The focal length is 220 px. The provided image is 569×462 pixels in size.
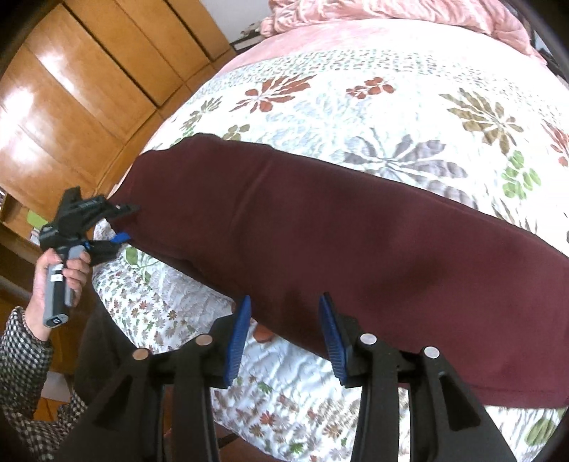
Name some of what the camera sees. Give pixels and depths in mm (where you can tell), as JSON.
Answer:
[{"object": "floral bedspread", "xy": [391, 107], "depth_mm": 221}, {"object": "checked sleeve", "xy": [25, 355]}, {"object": "wooden wardrobe", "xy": [89, 89]}]

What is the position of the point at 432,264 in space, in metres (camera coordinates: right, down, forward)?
(0.108, 0.016, 0.132)

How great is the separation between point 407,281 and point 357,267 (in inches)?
1.53

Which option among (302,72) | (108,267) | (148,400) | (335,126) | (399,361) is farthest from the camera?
(302,72)

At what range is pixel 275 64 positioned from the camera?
0.434 m

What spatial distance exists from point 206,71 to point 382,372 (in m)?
2.212

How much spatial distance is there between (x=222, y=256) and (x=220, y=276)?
0.063 ft

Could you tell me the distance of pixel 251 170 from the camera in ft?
0.722

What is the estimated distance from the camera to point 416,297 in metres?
0.129

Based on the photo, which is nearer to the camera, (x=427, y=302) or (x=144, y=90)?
(x=427, y=302)

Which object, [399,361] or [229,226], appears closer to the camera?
[399,361]

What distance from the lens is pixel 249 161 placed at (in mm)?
225

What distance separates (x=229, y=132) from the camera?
32.8 cm

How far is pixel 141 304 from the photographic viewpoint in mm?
219

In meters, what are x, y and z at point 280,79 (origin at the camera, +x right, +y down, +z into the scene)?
(-0.010, -0.344, 0.367)

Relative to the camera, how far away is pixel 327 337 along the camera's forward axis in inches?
3.74

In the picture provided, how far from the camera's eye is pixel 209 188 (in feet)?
0.765

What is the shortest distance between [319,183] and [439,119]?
7.45 inches
